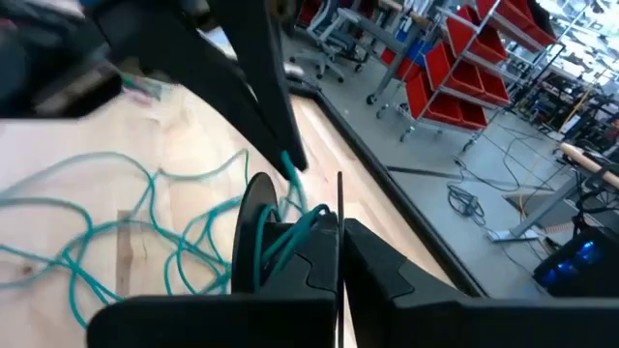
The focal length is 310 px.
Operator: What distance is pixel x=435, y=91 from the camera at?
Robot: 9.2 feet
Operator: What distance is pixel x=185, y=198 from the camera at?
Robot: 1.0 feet
Operator: What distance is pixel x=444, y=114 from the camera at?
Robot: 10.2 feet
Operator: What distance is pixel x=71, y=315 from the camera at?
Robot: 0.6 feet
Operator: What distance is pixel x=475, y=130 from the camera at?
Robot: 11.1 feet
Operator: What distance is pixel x=280, y=102 from the camera at?
Robot: 0.4 feet
